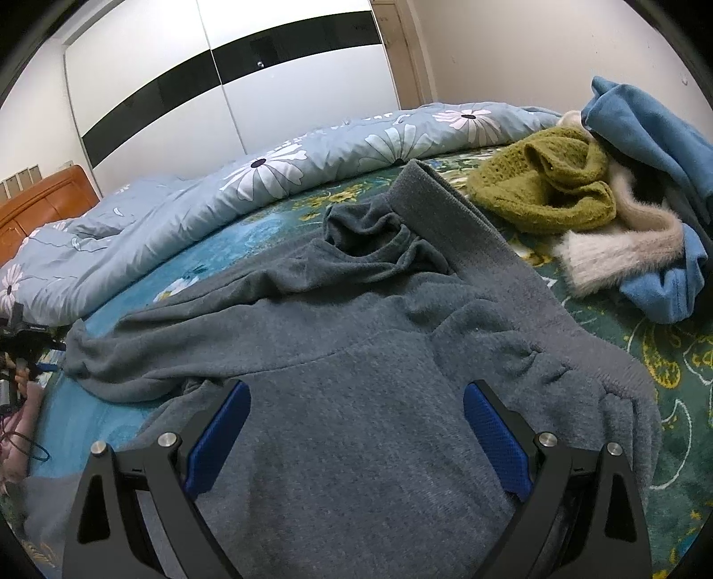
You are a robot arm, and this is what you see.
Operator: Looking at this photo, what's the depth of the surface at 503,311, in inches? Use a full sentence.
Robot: The distance between the lens and the surface at 503,311 is 5.6 in.
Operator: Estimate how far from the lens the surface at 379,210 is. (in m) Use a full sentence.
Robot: The camera sees the surface at 379,210 at a depth of 0.202 m.
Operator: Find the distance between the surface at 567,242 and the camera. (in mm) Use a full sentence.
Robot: The distance from the camera to the surface at 567,242 is 158 mm.
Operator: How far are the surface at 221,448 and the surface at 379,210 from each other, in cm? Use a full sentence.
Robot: Measured point to point, the surface at 221,448 and the surface at 379,210 are 18.7 cm apart.
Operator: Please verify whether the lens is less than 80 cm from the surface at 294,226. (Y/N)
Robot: Y
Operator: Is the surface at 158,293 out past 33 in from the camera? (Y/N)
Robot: N
